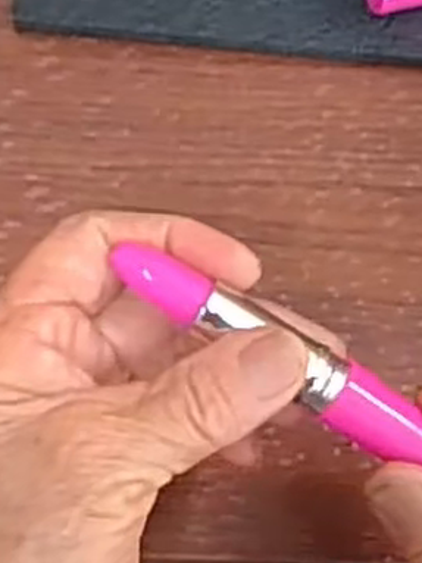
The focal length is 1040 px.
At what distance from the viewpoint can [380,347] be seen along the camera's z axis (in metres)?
0.359

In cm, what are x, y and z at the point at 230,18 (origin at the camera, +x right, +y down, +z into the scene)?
(0.7, -9.0, 36.6)

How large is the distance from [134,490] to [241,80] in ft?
0.590

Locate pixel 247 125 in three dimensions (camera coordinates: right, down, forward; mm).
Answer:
(13, -54, 369)

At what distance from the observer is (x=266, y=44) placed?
14.54 inches

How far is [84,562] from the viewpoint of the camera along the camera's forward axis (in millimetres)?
239

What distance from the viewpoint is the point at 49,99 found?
0.364 m

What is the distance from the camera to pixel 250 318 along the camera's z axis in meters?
0.267

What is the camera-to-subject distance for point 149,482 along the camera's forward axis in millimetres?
242

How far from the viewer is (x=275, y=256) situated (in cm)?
36.1

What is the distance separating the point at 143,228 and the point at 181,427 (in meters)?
0.053

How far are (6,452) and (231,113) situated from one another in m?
0.171

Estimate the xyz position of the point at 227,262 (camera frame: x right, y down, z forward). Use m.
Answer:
(0.004, -0.005, 0.268)

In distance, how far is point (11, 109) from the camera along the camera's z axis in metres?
0.363

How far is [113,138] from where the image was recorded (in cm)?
36.2

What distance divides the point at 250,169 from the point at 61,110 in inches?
2.65
